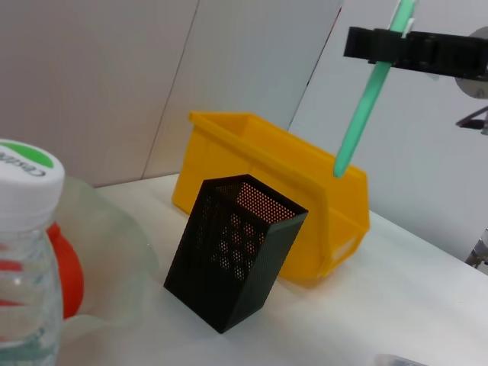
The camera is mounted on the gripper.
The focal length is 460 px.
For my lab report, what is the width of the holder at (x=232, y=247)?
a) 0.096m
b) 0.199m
a
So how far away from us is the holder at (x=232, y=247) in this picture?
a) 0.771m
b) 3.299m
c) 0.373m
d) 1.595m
c
